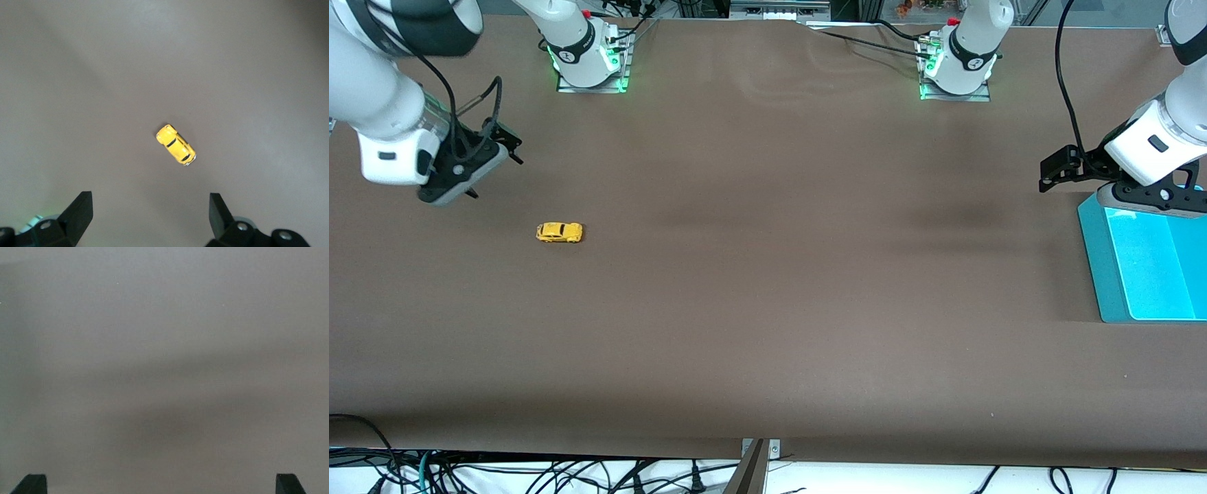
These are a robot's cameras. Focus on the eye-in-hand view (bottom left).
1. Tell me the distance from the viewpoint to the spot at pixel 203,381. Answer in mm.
Roughly 563 mm.
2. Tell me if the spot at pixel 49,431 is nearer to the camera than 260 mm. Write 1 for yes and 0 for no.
0
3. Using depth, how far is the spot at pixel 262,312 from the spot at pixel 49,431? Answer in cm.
Estimated: 35.6 cm.
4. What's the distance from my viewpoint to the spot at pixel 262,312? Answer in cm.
The camera is 53.5 cm from the spot at pixel 262,312.
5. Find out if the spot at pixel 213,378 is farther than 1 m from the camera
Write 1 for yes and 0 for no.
0
